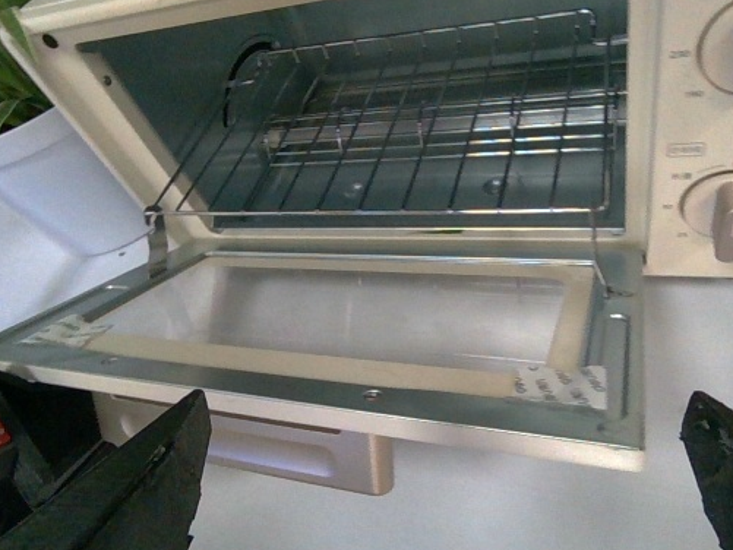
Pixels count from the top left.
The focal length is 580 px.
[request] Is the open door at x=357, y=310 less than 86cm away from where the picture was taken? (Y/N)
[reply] Y
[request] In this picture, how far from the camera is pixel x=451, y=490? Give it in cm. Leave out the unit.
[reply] 27.6
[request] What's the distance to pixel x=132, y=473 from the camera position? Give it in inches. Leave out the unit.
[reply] 3.0
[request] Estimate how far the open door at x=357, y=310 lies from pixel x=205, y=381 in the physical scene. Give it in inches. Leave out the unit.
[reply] 6.3
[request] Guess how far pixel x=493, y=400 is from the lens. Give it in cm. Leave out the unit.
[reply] 18.1
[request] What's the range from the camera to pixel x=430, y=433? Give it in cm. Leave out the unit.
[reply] 17.7
